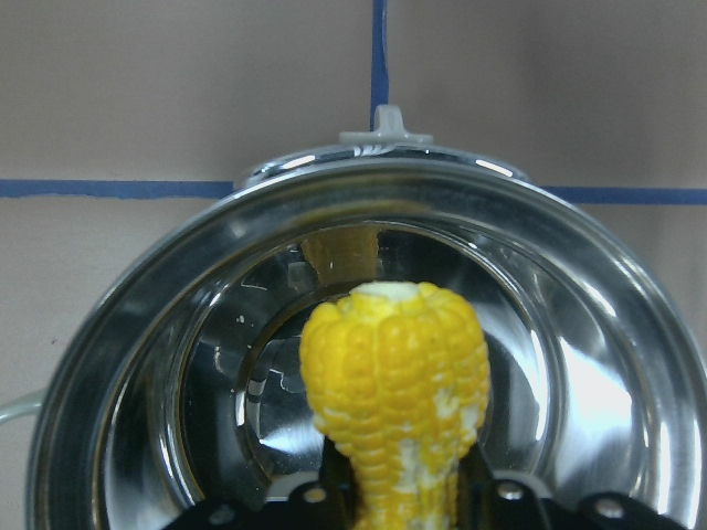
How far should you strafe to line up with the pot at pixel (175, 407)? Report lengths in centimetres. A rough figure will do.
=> Roughly 10 centimetres to the left for the pot at pixel (175, 407).
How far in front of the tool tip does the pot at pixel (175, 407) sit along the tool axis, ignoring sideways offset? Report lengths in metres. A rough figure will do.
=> 0.07 metres ahead.
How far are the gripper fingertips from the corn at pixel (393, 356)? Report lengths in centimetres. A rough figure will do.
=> It measures 5 centimetres.
